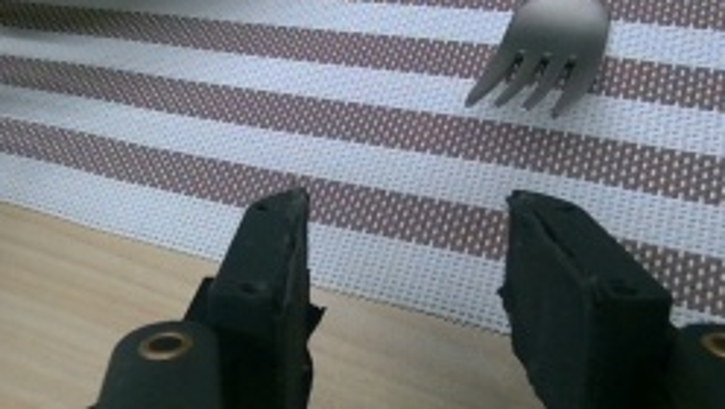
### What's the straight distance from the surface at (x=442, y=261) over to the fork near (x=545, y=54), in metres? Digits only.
0.056

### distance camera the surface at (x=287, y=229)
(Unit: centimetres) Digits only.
8.6

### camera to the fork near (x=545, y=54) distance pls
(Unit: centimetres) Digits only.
14.9

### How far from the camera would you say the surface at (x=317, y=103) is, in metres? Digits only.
0.163

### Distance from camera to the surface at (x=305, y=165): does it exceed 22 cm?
no

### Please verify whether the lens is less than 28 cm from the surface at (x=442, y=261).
yes

